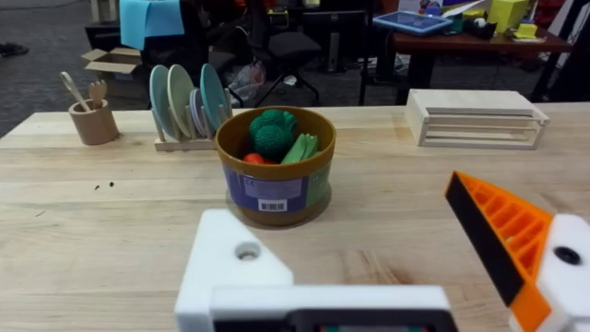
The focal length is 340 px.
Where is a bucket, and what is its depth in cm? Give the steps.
Position in the image: (277, 188)
Edges: (222, 166), (330, 166)
Apparent size = 330 - 222 = 108 px
Physical size: about 12.0 cm
Distance = focal length * physical size / apparent size = 340 * 12.0 / 108 = 37.8 cm
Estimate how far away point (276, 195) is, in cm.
36.3
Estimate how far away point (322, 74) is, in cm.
324.6
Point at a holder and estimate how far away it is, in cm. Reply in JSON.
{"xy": [187, 144], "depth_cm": 54.1}
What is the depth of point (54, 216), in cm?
42.3
